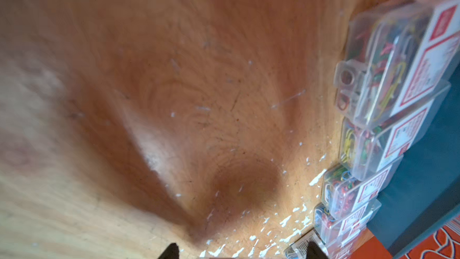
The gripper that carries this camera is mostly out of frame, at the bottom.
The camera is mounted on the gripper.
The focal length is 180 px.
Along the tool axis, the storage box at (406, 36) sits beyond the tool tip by 2.0 centimetres.
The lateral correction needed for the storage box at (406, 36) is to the right.
